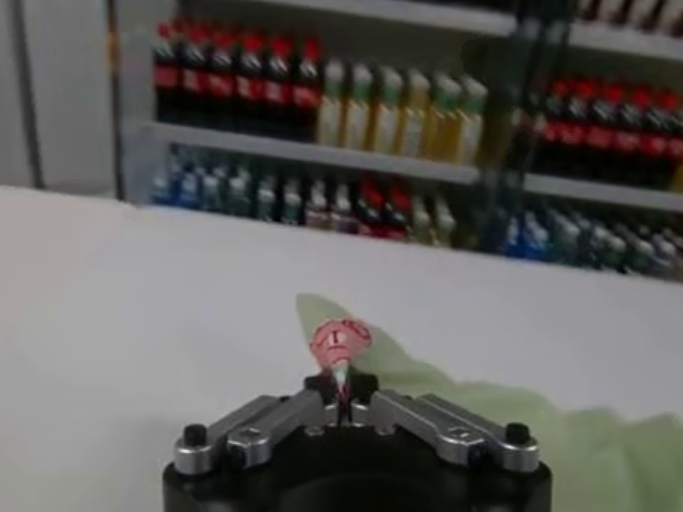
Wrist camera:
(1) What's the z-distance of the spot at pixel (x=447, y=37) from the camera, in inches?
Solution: 56.5 in
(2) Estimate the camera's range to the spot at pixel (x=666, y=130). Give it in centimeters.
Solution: 128.3 cm
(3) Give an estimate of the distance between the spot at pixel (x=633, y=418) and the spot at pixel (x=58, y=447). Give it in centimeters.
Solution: 43.4 cm
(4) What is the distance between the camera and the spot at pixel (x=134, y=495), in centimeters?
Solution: 27.4 cm
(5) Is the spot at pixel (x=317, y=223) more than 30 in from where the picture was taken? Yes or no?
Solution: yes
